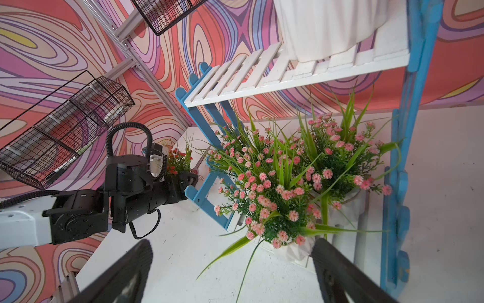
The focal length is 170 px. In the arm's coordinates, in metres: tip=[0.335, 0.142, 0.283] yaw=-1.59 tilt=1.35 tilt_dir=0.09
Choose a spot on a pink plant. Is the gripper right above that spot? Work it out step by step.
Pink plant: at (293, 216)
Going straight down, the gripper lands: below the image
Offset right in the image ≈ 0.027 m
Offset up in the image ≈ 0.066 m
Image right, in the arm's axes = (cos(yaw), sin(yaw)) = (cos(-1.59), sin(-1.59)) = (-0.019, -1.000)
Image up, in the arm's axes = (-sin(yaw), cos(yaw)) = (1.000, -0.019)
Move = offset right × image right + offset up × image up = 0.027 × (-0.019, -1.000) + 0.066 × (1.000, -0.019) = (0.065, -0.028) m
Target = tip + move = (0.335, 0.142) + (0.065, -0.028) = (0.400, 0.114) m
Length of the move = √(0.065² + (-0.028)²) = 0.071 m
Lined up (within 0.02 m)? 0.071 ≥ 0.02, so no
